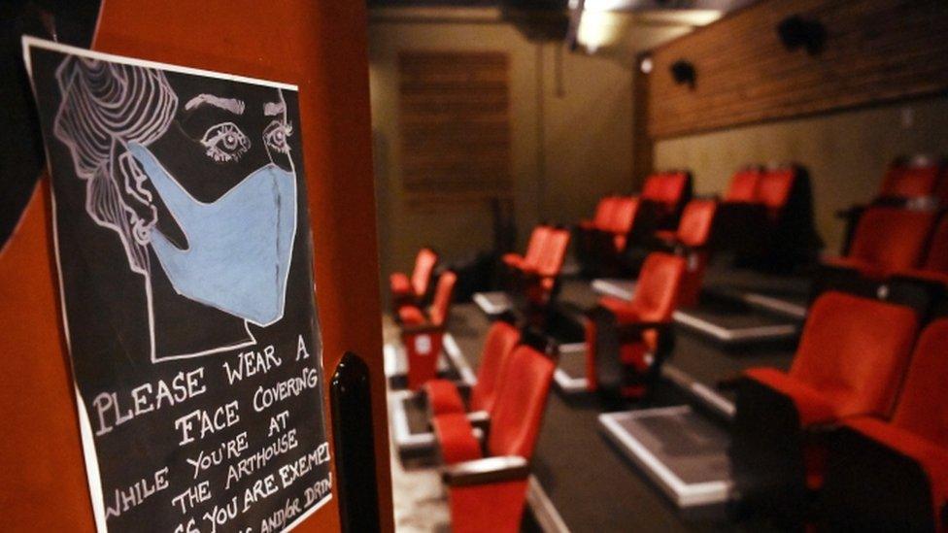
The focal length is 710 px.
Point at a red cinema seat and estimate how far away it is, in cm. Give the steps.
Pixel: (817, 397)
Edges: (743, 492), (889, 304)
Span in pixels = √((889 − 743)² + (492 − 304)²) = 238 px
True span ≈ 85.5 cm
Depth = focal length × true span ÷ span in pixels = 710 × 85.5 ÷ 238 = 255.1 cm
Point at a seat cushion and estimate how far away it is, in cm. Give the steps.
Pixel: (798, 395)
Edges: (752, 368), (836, 418)
Span in pixels = √((836 − 752)² + (418 − 368)²) = 98 px
True span ≈ 34.5 cm
Depth = focal length × true span ÷ span in pixels = 710 × 34.5 ÷ 98 = 249.9 cm
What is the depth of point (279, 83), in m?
1.24
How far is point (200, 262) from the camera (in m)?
1.16
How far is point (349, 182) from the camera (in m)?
1.35
